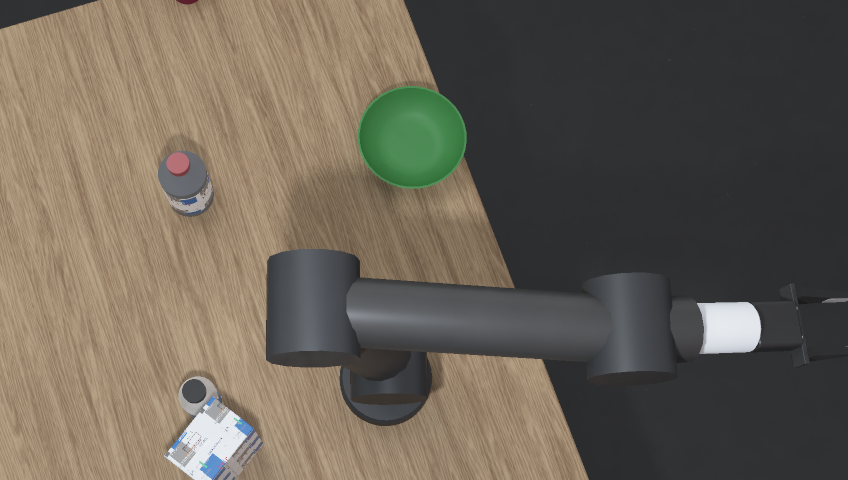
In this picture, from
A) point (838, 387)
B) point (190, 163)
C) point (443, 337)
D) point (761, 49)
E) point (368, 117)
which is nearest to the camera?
point (443, 337)

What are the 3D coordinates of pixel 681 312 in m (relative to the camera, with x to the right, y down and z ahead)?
(0.276, 0.078, 1.343)

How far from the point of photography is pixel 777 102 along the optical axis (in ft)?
9.470

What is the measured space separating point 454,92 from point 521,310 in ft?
5.244

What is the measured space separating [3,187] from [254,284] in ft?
1.281

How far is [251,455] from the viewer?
1.696 m

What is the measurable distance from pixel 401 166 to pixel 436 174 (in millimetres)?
55

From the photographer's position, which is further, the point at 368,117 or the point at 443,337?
the point at 368,117

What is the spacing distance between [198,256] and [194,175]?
0.142 metres

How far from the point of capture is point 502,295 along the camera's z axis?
1314 mm

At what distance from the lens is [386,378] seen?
152.6 cm

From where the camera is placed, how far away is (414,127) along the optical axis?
186.0cm

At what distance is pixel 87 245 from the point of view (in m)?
1.789

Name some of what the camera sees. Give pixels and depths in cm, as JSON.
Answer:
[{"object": "bottle", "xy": [197, 394], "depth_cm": 161.0}]

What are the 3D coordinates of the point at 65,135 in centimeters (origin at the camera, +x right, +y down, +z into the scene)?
(-52.4, -15.3, 183.2)

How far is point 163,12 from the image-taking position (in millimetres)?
1893

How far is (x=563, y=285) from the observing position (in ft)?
8.993

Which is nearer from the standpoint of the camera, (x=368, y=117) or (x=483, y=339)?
(x=483, y=339)
